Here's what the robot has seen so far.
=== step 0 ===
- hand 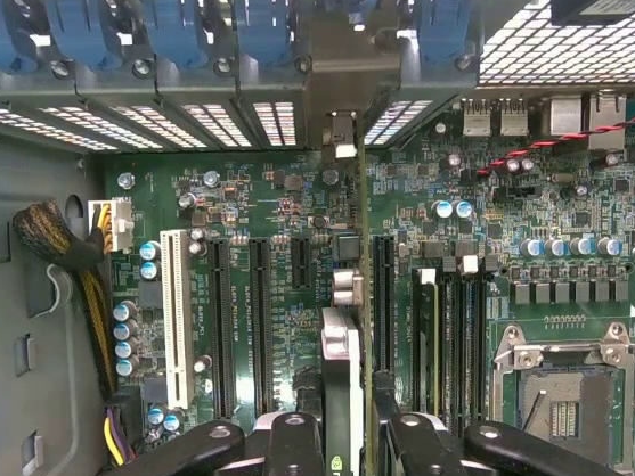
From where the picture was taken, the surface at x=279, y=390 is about 8.9 inches away.
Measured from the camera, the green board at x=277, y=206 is 8.8 inches away.
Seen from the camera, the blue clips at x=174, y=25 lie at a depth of 3.9 inches.
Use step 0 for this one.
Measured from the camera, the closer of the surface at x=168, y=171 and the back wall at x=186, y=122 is the back wall at x=186, y=122.
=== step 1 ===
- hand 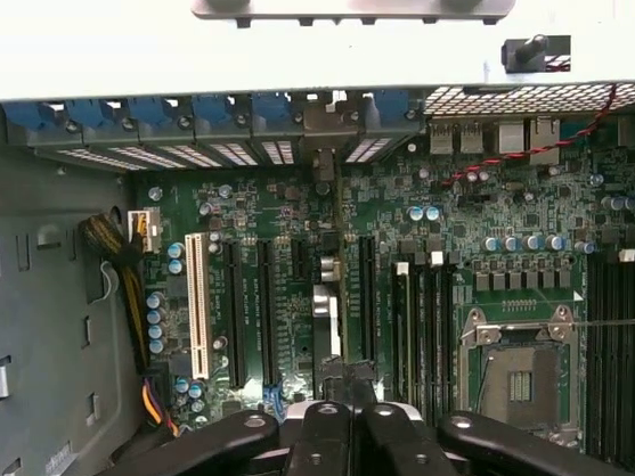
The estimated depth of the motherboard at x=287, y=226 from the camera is 10.7 inches.
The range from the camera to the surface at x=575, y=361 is 11.0 inches.
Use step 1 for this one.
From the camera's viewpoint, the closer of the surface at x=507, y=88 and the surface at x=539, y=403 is the surface at x=507, y=88.
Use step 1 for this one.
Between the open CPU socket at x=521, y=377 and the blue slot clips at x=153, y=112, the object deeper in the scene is the open CPU socket.
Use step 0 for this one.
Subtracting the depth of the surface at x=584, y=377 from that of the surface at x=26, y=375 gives -2.5 inches.
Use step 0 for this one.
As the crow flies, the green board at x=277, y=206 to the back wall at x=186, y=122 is 3.1 inches.
